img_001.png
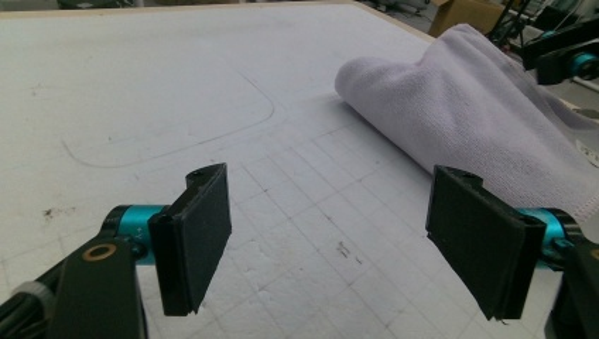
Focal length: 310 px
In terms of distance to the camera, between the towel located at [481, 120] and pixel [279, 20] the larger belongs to pixel [279, 20].
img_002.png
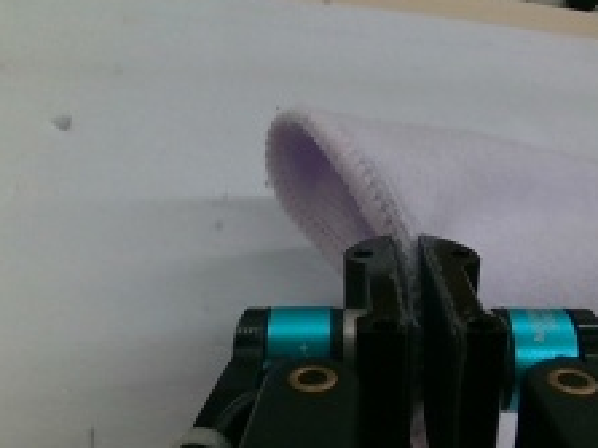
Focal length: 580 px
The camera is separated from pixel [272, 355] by 8.4 centimetres.
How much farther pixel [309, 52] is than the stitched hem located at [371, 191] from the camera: 12.0 centimetres.
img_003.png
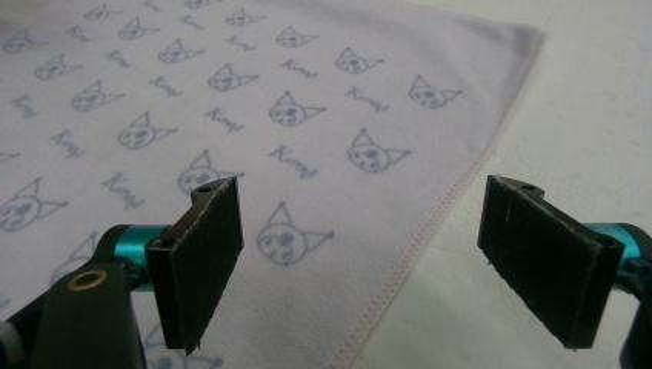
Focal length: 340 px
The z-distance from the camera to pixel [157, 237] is 6.9 centimetres.
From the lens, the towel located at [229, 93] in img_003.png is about 20.2 centimetres away.
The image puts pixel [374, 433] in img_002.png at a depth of 8.2 centimetres.
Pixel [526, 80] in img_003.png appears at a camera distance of 20.1 centimetres.
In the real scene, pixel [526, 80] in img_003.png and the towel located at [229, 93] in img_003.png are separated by 18.0 centimetres, point to point.
